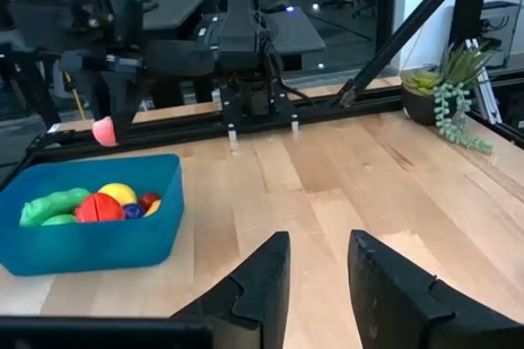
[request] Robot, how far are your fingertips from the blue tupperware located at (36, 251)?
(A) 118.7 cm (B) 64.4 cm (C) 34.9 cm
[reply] C
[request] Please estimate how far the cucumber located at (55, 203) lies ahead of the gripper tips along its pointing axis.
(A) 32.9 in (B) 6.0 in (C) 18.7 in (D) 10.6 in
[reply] D
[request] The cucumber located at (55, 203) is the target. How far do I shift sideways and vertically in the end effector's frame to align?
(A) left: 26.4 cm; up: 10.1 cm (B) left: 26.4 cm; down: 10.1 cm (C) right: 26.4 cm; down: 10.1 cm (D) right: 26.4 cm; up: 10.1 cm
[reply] B
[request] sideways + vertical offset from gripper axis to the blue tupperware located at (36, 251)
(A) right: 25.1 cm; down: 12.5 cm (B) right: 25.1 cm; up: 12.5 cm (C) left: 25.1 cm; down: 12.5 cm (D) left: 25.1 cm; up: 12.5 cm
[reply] C
